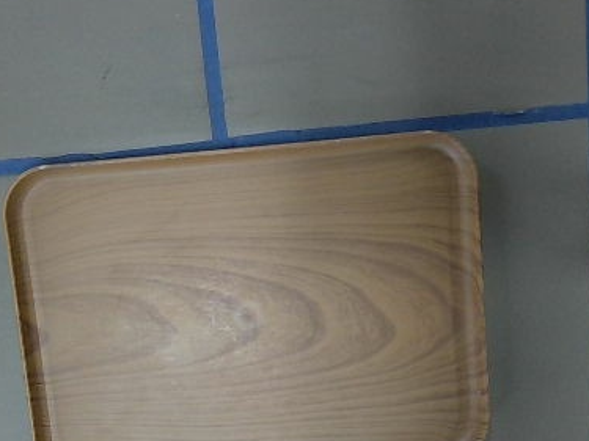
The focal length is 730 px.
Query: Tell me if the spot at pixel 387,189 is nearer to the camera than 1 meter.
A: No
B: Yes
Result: B
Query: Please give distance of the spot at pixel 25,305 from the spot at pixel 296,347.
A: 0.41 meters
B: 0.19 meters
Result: B
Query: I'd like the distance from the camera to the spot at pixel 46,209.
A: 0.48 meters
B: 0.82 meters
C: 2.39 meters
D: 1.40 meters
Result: A
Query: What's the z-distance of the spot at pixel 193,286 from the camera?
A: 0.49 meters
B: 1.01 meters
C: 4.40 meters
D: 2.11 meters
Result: A
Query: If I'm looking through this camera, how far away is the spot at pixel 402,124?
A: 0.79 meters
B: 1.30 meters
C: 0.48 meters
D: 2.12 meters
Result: C
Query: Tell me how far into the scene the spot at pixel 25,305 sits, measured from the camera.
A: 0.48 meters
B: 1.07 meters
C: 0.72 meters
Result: A
